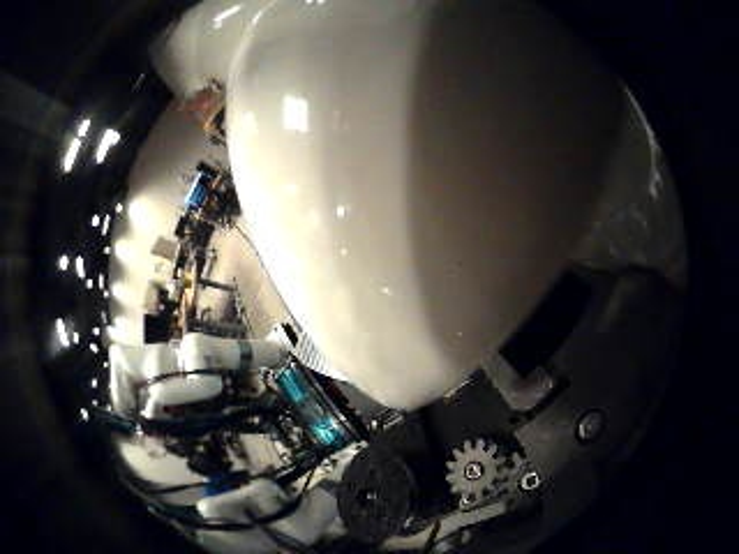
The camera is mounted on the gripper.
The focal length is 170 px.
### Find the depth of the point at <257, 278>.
80.6 inches

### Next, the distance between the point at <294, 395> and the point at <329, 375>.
12.7 inches

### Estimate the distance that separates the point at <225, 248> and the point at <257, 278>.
73.7 inches

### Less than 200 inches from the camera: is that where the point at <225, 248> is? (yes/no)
yes

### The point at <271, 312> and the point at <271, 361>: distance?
58.3 inches

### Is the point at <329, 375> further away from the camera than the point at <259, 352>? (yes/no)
no

